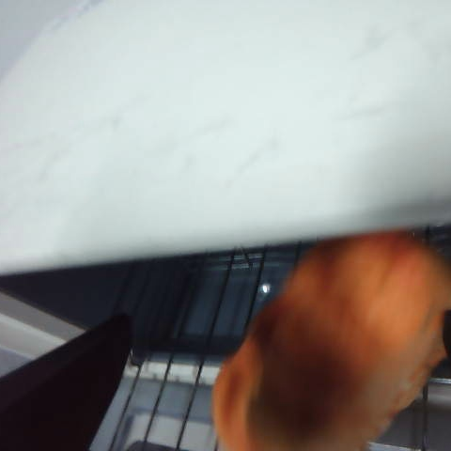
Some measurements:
Looking at the image, is the golden-orange bread situated on the gripper's left or right?
=> That's right.
